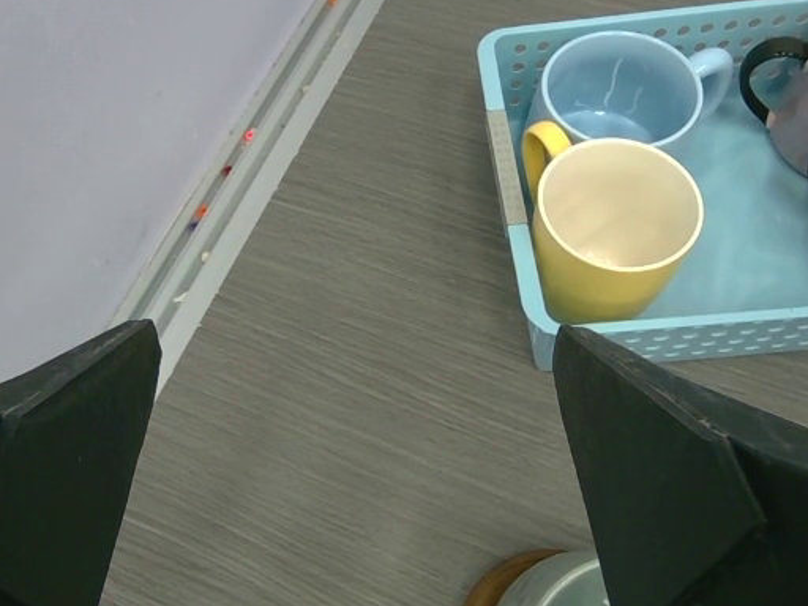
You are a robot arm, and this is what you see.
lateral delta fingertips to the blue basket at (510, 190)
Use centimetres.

Right: 8.2 cm.

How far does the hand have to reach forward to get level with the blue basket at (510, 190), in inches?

Around 7.2 in.

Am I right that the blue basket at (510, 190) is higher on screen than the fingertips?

Yes.

